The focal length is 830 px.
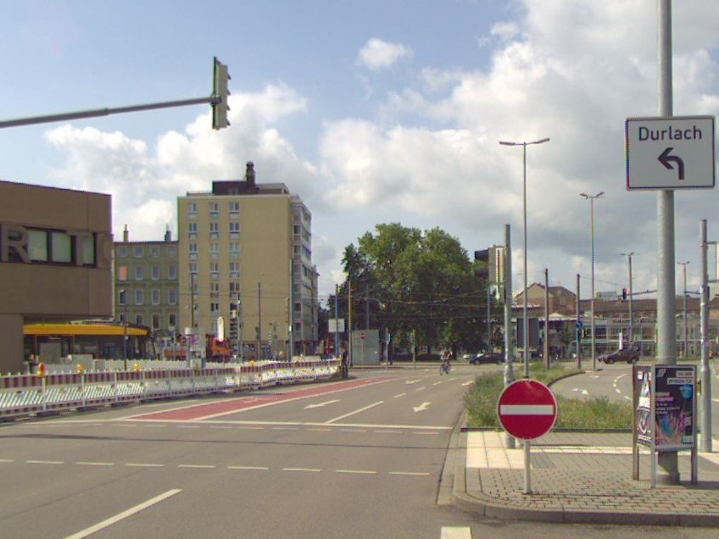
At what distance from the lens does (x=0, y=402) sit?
64.8ft

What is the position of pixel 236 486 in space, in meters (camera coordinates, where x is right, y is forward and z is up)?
(-1.29, 8.62, -2.20)

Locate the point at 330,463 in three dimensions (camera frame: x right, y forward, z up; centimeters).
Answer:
(-38, 1061, -241)

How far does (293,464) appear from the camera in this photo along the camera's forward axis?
1056 centimetres

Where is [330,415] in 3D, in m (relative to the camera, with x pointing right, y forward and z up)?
(-0.65, 18.66, -3.18)

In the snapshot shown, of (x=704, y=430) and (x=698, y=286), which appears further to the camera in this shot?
(x=704, y=430)

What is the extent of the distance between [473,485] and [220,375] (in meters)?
28.0

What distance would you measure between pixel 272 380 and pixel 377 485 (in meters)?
32.1

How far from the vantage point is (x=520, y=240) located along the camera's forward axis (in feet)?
145

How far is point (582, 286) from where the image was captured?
64.7 meters

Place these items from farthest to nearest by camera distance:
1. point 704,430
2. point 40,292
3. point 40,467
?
point 40,292 → point 704,430 → point 40,467

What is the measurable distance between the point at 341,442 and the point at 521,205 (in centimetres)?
3296

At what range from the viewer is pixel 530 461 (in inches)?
408

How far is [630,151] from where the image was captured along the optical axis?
9.12 metres

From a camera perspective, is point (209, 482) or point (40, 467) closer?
point (209, 482)

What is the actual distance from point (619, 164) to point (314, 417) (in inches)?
414

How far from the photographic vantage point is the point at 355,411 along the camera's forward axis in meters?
20.0

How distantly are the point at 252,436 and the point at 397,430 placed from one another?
2.77 m

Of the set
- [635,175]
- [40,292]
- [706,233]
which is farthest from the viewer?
[40,292]

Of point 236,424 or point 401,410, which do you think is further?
point 401,410

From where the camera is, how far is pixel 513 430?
27.2ft

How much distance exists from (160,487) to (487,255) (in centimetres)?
680

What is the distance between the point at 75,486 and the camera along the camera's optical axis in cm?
868
